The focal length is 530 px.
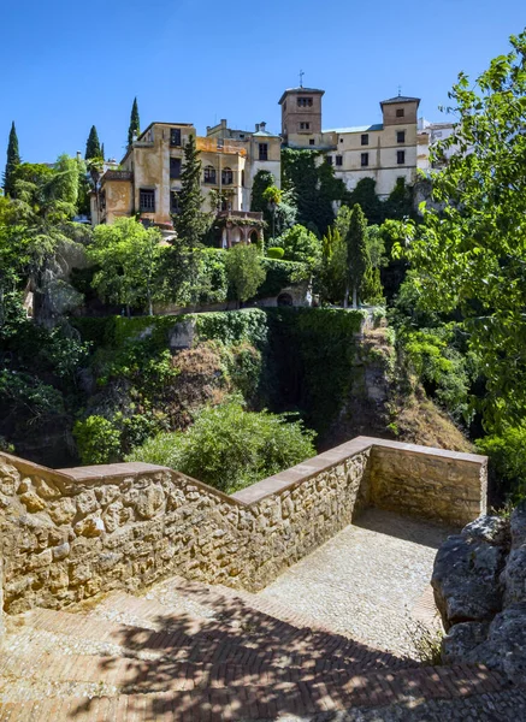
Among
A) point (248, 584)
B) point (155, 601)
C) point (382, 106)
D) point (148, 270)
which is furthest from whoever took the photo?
point (382, 106)

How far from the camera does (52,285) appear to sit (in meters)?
25.9

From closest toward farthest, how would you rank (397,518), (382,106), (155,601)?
(155,601)
(397,518)
(382,106)

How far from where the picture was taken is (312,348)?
28016mm

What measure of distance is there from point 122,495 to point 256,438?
17.2ft

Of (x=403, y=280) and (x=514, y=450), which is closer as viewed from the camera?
(x=514, y=450)

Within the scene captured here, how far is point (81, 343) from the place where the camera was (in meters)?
25.1

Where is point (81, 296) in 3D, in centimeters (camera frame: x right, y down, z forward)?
(-912, -323, 2652)

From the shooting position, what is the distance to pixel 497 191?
6355 millimetres

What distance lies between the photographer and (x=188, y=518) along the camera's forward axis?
15.9 feet

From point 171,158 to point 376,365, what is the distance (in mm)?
23291

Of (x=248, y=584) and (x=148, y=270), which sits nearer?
(x=248, y=584)

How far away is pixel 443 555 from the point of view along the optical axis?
4.24 meters

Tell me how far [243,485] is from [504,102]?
20.9 feet

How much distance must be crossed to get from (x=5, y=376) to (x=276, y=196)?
26.9m

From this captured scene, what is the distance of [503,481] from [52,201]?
92.4 ft

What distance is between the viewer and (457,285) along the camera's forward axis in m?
6.30

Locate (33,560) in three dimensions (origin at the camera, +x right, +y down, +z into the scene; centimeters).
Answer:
(-154, 134, 355)

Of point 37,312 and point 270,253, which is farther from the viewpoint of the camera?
point 270,253

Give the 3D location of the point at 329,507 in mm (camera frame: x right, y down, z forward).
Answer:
(871, 1925, 6957)

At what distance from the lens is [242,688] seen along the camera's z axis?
8.26 ft

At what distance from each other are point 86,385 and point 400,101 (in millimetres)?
40607

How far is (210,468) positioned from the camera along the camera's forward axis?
28.2 ft
